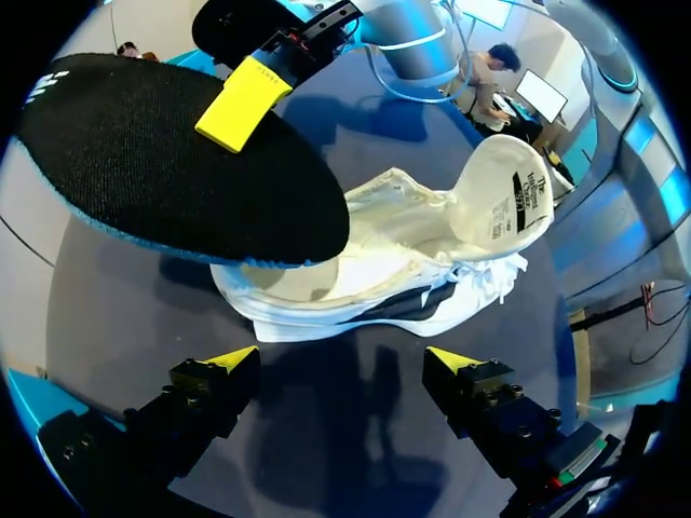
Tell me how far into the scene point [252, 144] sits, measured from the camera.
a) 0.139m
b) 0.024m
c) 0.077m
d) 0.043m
c
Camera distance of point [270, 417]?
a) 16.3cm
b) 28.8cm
a
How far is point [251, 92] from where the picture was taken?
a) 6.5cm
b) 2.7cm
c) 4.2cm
a
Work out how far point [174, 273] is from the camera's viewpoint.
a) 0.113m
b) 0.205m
b
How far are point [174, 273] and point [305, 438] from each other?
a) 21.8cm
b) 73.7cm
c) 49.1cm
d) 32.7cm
a
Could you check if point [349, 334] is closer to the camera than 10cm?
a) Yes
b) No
b
